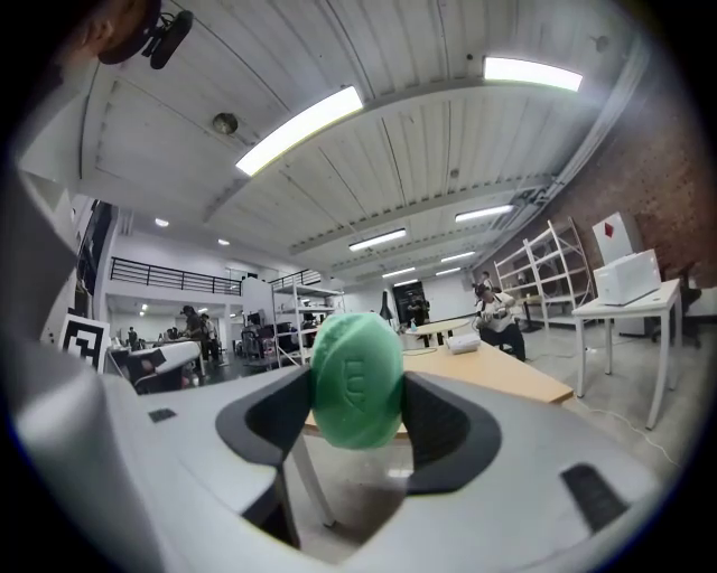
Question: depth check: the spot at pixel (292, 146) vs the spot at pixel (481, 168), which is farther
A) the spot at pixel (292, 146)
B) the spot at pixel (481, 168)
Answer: B

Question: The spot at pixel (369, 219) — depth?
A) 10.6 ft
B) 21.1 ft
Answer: A

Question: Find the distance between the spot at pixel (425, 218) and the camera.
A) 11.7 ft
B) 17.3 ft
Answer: A

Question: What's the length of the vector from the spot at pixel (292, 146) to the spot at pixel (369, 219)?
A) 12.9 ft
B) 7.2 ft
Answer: B

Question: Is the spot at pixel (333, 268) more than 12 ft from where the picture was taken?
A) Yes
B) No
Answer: A

